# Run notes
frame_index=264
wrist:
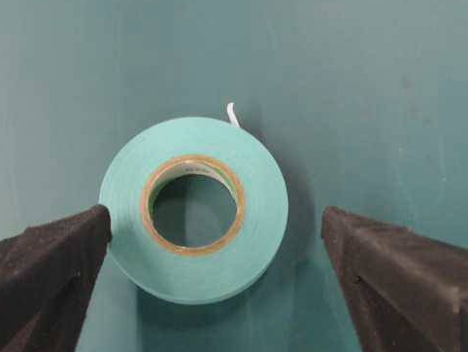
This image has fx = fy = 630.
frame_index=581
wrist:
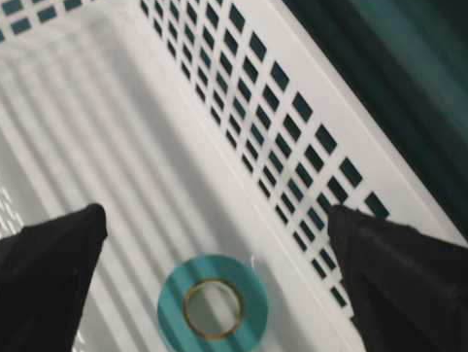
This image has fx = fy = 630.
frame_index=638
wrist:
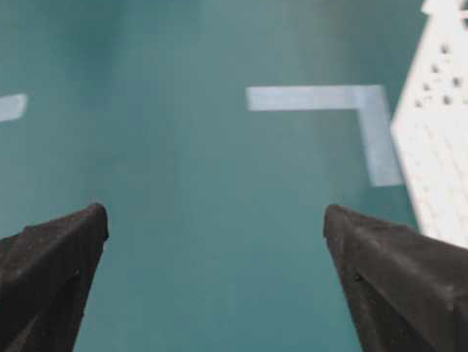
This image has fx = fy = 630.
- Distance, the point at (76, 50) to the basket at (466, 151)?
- 252 mm.
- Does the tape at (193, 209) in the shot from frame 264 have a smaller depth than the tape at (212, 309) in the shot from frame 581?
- Yep.
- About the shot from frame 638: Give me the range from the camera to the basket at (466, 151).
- 370 mm.
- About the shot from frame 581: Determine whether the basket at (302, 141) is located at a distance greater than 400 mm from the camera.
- Nope.
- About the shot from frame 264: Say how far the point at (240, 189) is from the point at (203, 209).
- 16 mm.
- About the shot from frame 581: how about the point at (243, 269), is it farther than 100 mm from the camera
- Yep.
